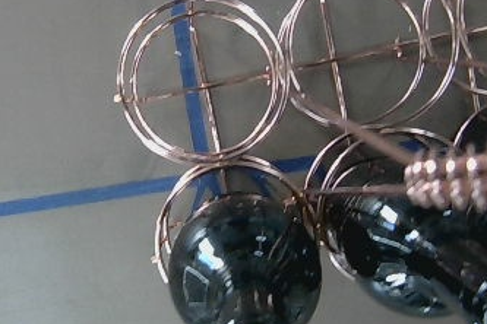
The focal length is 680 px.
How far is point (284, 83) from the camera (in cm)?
40.7
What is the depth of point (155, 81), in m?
0.455
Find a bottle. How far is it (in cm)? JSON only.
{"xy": [243, 267], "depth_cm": 26.7}
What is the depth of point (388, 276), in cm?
29.7
